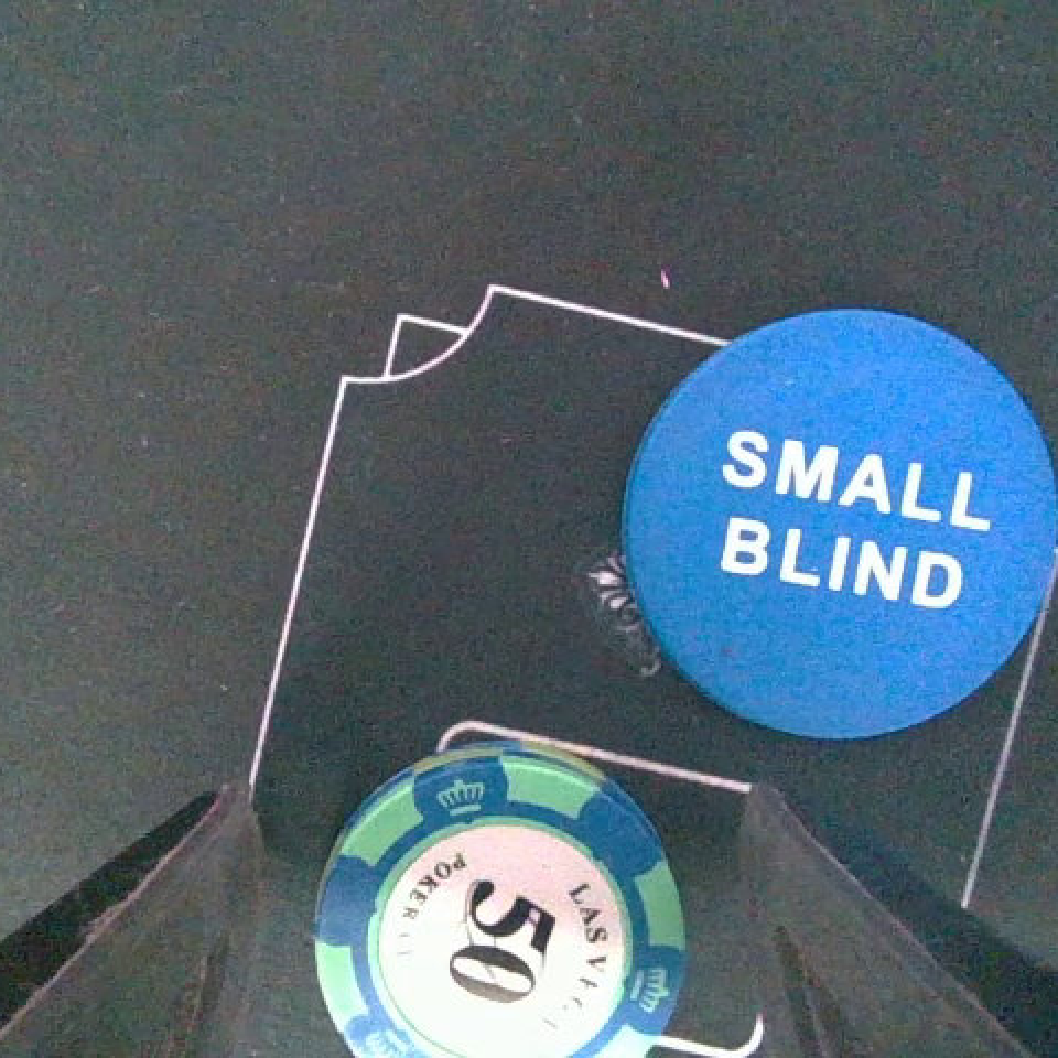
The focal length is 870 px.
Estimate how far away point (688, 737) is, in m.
0.101
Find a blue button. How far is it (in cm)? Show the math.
Position in the image: (840, 516)
Opposite edges: (624, 524), (1056, 524)
Apparent size = 1056 - 624 = 432 px
Real size: about 4.8 cm
Distance from the camera = focal length * real size / apparent size = 870 * 4.8 / 432 = 9.7 cm
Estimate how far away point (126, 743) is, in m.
0.101
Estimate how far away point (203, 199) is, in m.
0.098
